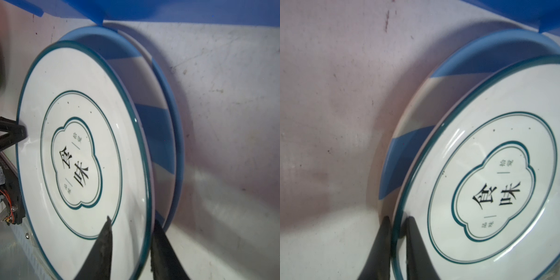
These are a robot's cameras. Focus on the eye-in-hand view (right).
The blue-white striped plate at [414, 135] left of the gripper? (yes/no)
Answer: No
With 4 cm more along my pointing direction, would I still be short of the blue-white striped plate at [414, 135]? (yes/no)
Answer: No
